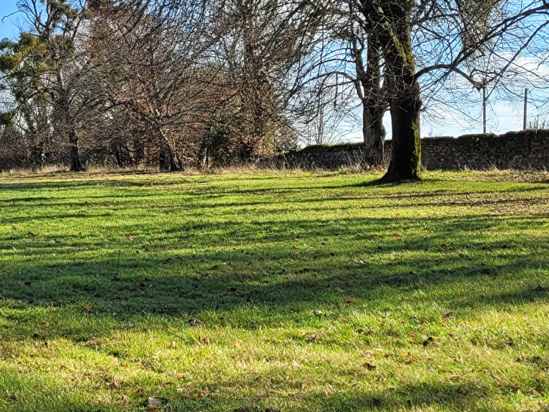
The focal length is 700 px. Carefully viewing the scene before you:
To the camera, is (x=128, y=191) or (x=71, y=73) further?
(x=71, y=73)

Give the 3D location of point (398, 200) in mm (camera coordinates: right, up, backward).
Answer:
(2568, 112, -14267)

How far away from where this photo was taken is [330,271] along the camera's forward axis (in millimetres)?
7048

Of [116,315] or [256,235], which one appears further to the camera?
[256,235]

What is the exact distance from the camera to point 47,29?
129 ft

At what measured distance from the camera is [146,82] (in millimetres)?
24186

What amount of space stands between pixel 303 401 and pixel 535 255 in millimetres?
4646

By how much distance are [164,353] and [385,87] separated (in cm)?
1205

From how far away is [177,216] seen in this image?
1267cm

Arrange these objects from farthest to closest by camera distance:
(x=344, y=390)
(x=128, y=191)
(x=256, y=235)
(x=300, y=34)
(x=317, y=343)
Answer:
(x=128, y=191) > (x=300, y=34) > (x=256, y=235) > (x=317, y=343) > (x=344, y=390)

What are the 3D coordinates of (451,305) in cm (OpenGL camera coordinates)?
(140, -79, -542)

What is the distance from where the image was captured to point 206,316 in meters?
5.44

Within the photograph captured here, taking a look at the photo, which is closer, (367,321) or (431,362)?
(431,362)

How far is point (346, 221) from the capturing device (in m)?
10.9

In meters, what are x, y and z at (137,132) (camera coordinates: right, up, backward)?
(-6.09, 3.36, -33.11)

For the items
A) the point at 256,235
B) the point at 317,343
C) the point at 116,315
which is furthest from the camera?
the point at 256,235

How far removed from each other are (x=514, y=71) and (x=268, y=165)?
59.0ft

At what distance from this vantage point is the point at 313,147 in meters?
35.8

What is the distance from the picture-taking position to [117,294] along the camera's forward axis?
635 cm

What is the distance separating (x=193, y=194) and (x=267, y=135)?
132 inches

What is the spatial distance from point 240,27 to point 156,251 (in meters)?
7.56

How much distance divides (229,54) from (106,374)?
13.2 metres

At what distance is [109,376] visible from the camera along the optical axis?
161 inches
